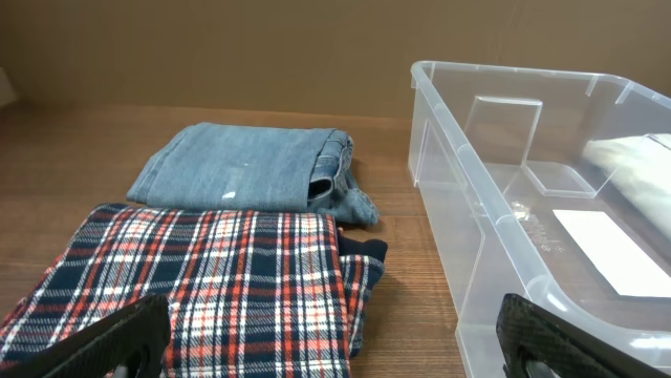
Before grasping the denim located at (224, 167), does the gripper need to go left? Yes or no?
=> yes
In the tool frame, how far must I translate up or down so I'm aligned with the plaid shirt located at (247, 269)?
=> You'd move 3.6 inches down.
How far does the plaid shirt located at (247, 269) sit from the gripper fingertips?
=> 6.8 inches.
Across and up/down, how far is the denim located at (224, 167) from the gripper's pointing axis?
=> It's 4.8 inches left and 2.7 inches down.
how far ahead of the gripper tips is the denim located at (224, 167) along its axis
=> 10.7 inches more.
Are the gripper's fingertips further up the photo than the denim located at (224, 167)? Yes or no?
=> No.
